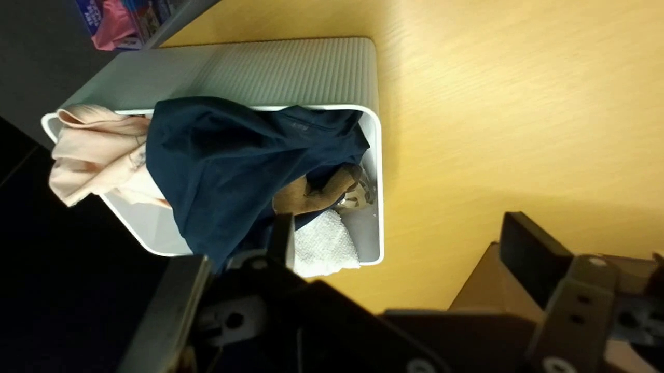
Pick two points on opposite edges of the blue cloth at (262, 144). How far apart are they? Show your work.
Real span ≈ 19.4 cm
Opposite edges: (166, 199), (324, 110)
Apparent span = √((324 - 166)² + (199 - 110)²) = 181 px
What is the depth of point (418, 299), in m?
0.95
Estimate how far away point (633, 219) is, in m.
0.64
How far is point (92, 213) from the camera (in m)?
1.89
